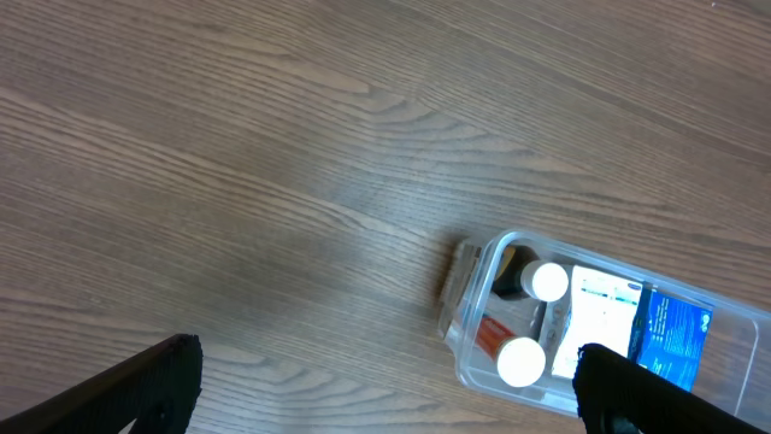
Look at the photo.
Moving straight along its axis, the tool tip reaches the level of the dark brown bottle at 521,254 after 0.219 m.
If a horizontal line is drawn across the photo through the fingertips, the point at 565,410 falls below it.
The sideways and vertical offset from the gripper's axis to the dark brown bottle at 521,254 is 0.116 m right and 0.105 m down.
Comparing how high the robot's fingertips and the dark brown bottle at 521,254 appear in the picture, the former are lower.
